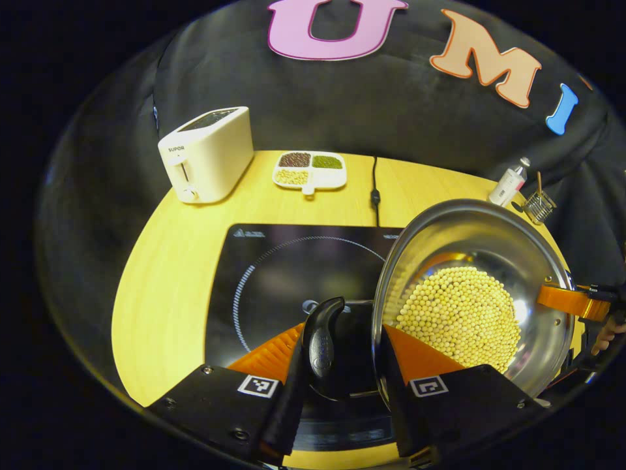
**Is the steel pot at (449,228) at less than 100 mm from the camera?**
No.

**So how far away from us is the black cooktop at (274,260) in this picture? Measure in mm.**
243 mm.

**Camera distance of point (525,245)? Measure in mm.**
145 mm.

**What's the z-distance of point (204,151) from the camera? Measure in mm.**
266 mm.

